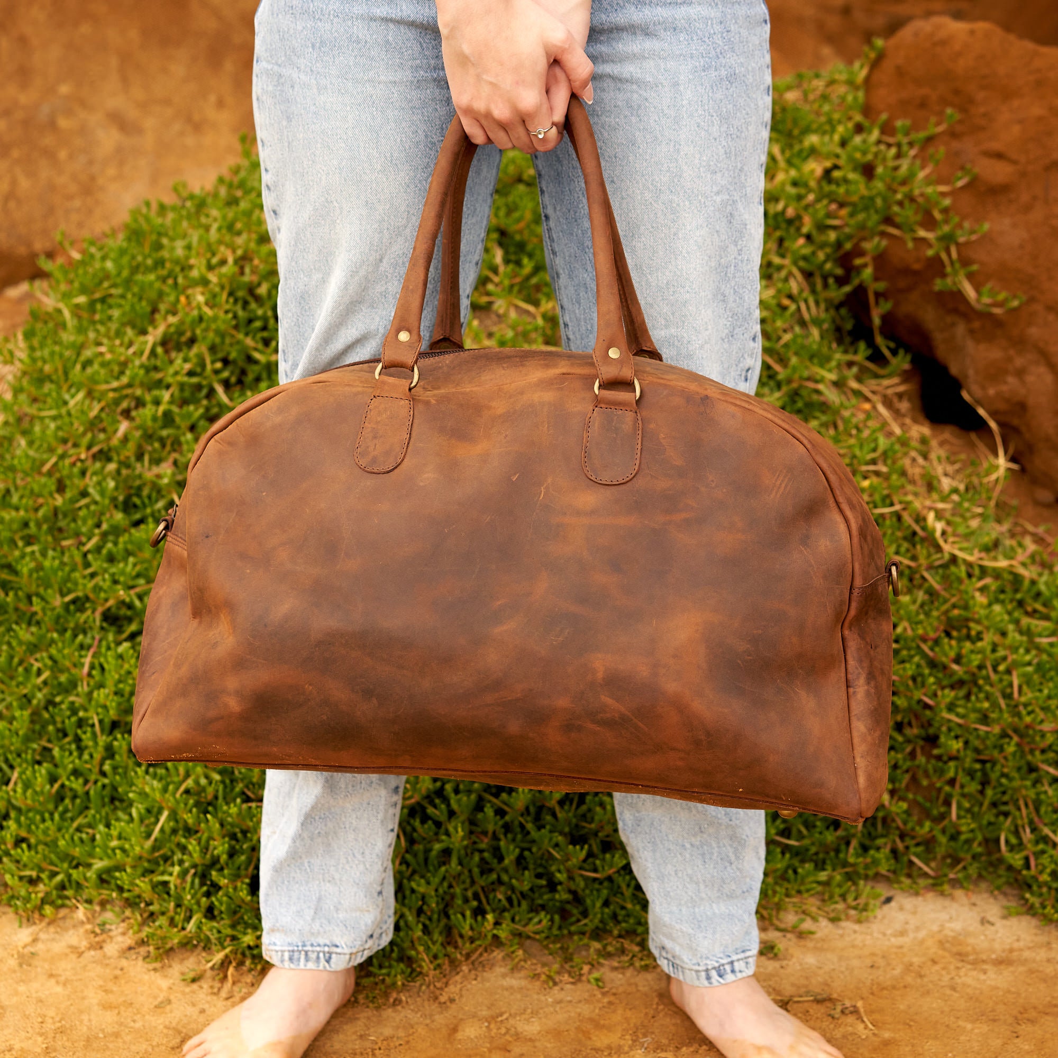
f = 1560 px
How far away does the brown leather bag near x=523, y=570 sit from the point where this was shot? Reply in plain English.
About 1.20 m.
Where along the depth axis is the denim cuff near x=322, y=955, counting from the camera? Reply in plain English.
Close to 1.47 m.
camera to the spot at x=297, y=843 distance pls
Reply in plain English.
1.44 m, roughly.
How far does the denim cuff near x=322, y=955 sit from the spot at x=297, y=843? Reply in plain English.
About 0.12 m apart.
Which is nearer to the camera, would you say: the spot at x=645, y=231 or the spot at x=117, y=785? Reply in plain English.
The spot at x=645, y=231, I think.
Give me the depth of the spot at x=547, y=745. Reply in plain English.
Close to 1.21 m.
